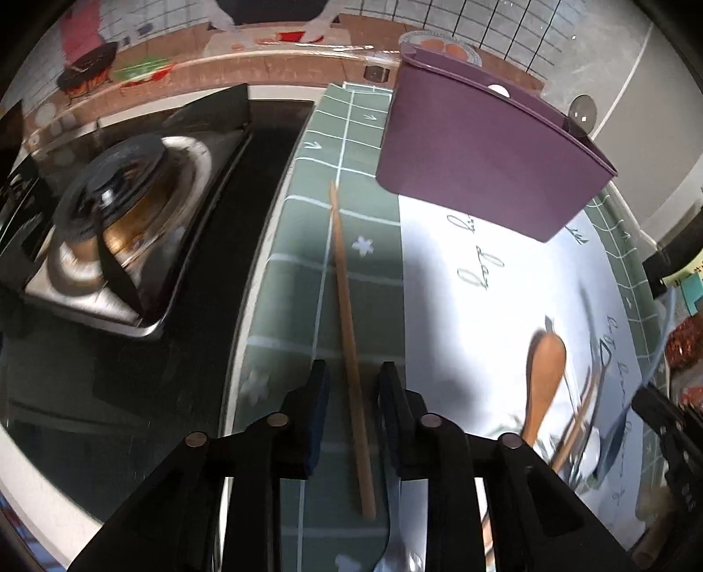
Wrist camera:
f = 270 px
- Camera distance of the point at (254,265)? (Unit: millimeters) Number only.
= 148
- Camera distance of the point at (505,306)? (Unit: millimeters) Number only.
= 168
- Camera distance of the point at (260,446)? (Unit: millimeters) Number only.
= 65
